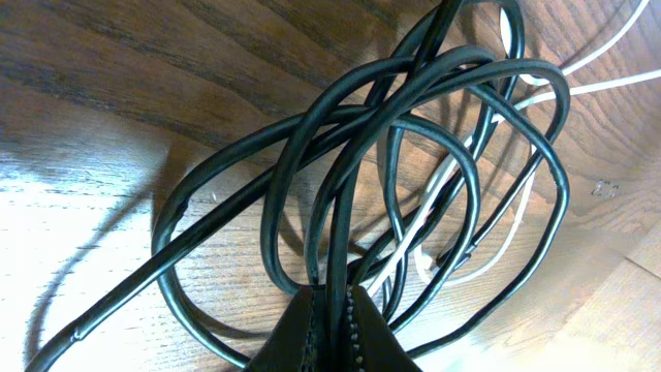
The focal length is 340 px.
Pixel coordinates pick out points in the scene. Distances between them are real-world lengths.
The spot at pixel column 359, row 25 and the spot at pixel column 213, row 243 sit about 0.079 m from each other.
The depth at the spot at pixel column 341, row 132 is 0.085 m.
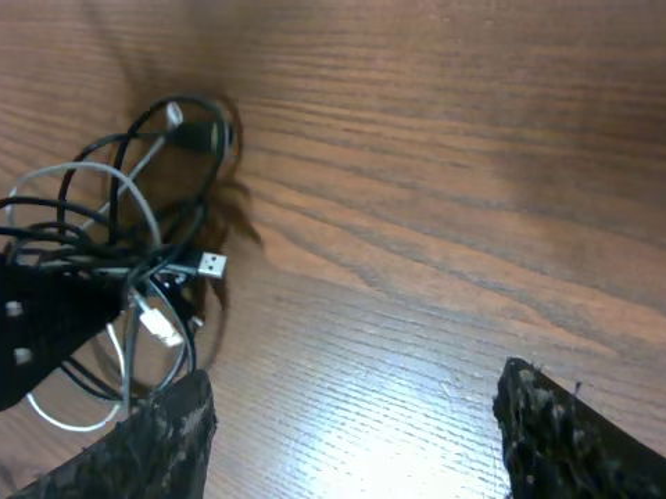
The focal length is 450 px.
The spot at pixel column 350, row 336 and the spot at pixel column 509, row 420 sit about 0.144 m from each other.
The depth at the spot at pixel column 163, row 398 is 0.080 m.
